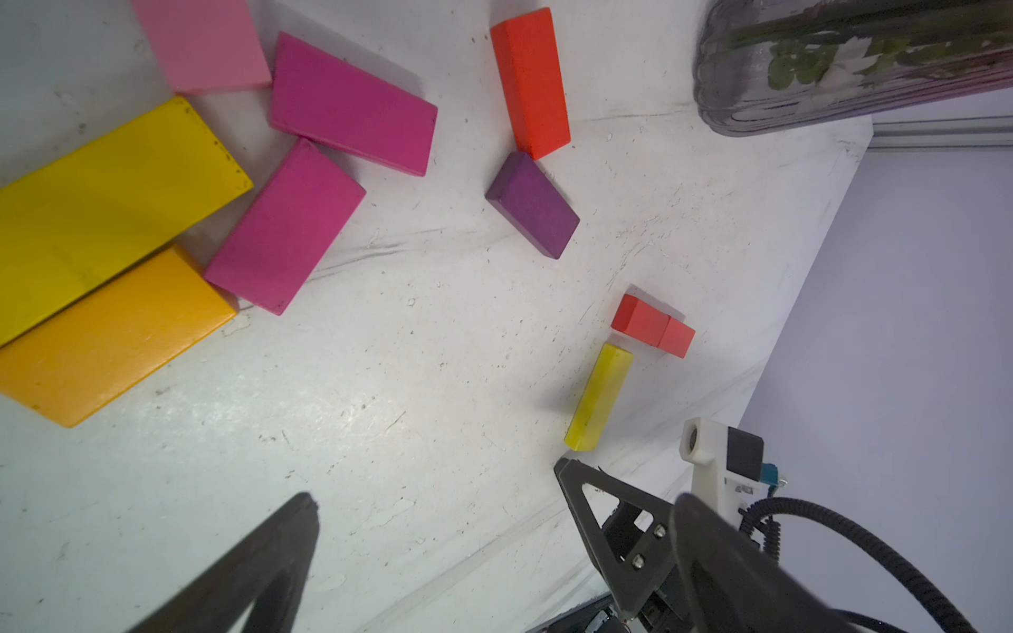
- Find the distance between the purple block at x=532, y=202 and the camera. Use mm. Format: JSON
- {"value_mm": 198}
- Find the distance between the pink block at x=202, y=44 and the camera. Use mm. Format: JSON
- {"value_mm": 108}
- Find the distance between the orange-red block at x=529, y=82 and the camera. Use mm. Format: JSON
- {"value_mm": 175}
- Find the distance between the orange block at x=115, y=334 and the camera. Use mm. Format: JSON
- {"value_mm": 116}
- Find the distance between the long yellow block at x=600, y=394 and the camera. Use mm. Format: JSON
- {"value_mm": 297}
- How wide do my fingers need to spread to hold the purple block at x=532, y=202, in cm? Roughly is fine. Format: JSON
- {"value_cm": 3}
